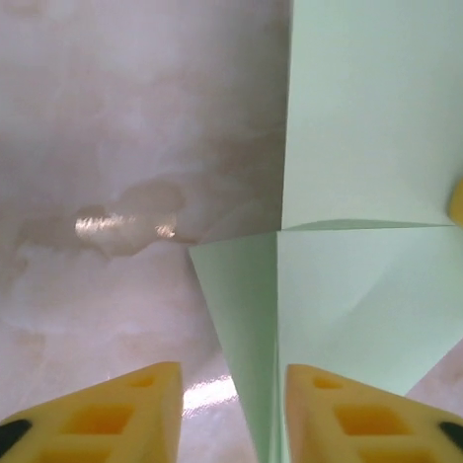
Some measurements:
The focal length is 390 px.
Aiming the tool tip at the paper at (372,251) without moving forward requires 4 cm right and 2 cm up.
In the gripper's forward direction, the gap from the tips to the paper at (372,251) measures 3 cm.
